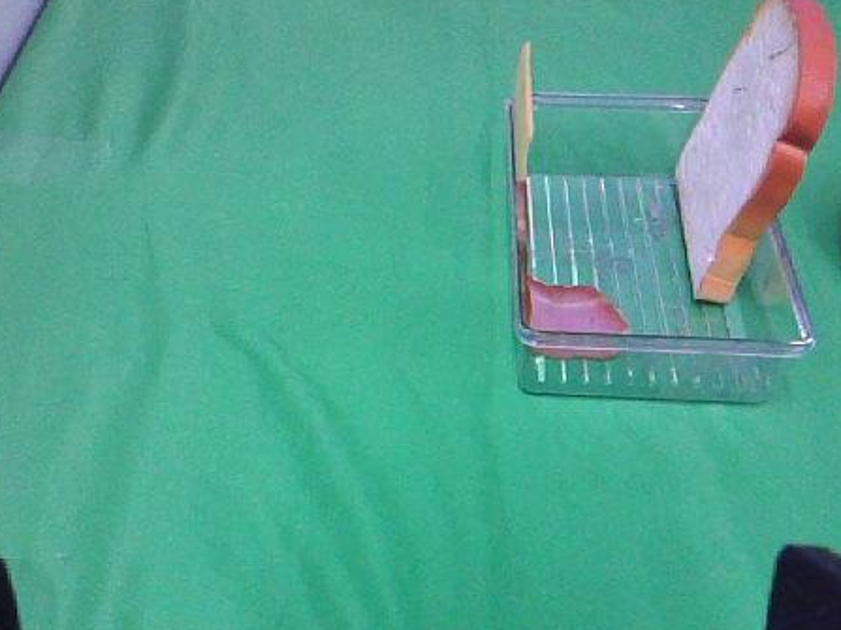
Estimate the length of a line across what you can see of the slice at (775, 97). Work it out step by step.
Actual span ≈ 13.9 cm
Opposite edges: (690, 268), (821, 6)
Span in pixels = √((821 - 690)² + (268 - 6)²) = 293 px
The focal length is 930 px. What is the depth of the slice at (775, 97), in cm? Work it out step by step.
Depth = focal length · actual span / span in pixels = 930 · 13.9 / 293 = 44.1 cm
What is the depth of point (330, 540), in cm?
40.5
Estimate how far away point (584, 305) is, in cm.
49.6
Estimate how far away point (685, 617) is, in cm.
38.5
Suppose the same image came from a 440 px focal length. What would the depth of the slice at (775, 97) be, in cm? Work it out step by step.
Depth = focal length · actual span / span in pixels = 440 · 13.9 / 293 = 20.9 cm
